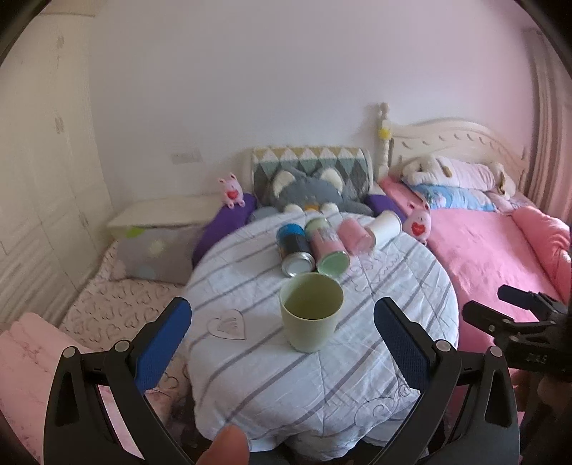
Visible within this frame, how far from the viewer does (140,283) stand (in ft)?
3.337

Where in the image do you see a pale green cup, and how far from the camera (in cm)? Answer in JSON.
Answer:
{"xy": [312, 310], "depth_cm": 29.5}

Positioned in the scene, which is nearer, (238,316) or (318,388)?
(318,388)

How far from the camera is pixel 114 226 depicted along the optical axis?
1271mm

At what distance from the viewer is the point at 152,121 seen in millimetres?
1250

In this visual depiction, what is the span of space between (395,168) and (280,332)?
53.15 inches

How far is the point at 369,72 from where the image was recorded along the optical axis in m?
0.997

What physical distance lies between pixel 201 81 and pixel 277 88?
0.504 metres

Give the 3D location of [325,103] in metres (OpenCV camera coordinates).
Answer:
(0.267, -0.795, 1.149)

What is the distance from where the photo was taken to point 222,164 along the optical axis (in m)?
1.405

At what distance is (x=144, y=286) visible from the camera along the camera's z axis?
100.1 cm

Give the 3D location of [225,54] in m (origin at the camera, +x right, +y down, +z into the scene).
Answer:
(-0.347, -1.133, 1.003)

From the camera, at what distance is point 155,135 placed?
1306mm

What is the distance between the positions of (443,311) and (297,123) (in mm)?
1256

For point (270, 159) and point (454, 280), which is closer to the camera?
point (454, 280)

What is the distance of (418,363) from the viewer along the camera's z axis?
6.1 centimetres

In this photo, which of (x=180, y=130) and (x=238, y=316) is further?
(x=180, y=130)

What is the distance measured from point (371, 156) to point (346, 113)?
32.3 centimetres
